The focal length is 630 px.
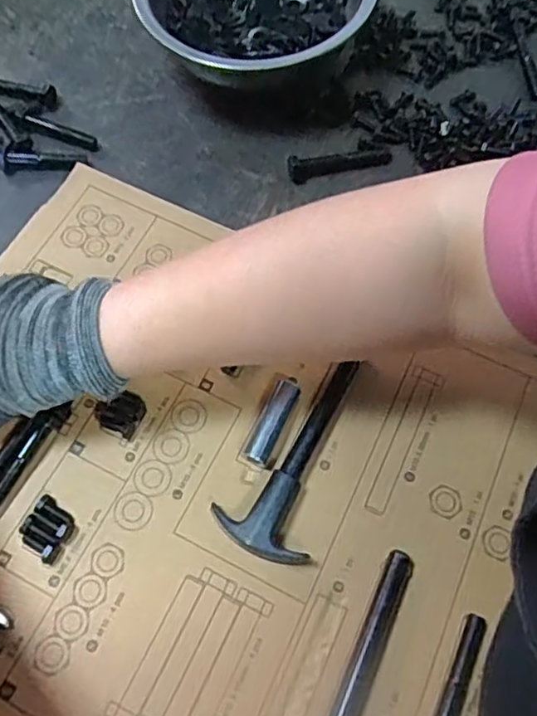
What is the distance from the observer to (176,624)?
0.33 m

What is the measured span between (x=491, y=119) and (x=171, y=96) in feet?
0.81

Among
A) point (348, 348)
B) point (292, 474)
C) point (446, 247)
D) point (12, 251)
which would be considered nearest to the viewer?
point (446, 247)

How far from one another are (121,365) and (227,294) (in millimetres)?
67

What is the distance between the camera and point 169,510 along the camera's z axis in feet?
1.16

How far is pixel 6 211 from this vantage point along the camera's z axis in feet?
1.44

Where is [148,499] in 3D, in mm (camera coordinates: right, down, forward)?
(-66, 77, 357)

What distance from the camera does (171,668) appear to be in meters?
0.33

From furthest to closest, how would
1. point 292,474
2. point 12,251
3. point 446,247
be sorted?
1. point 12,251
2. point 292,474
3. point 446,247

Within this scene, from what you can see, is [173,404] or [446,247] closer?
[446,247]

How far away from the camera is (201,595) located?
338mm

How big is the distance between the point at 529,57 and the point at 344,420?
1.146 feet

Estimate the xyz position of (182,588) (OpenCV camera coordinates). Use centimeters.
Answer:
(-4.4, 11.8, 33.9)

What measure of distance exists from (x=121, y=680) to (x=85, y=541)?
0.228 feet

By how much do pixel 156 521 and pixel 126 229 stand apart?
0.19 meters

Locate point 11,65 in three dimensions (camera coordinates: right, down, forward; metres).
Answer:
(-0.206, -0.234, 0.495)

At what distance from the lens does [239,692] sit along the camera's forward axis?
0.32m

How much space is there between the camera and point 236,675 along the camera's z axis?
32.5 centimetres

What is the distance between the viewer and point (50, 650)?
0.33 metres

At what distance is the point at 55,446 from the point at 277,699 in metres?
0.18

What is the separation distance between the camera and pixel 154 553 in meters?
0.34

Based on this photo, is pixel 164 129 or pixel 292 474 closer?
pixel 292 474

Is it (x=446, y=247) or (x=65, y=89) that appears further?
(x=65, y=89)
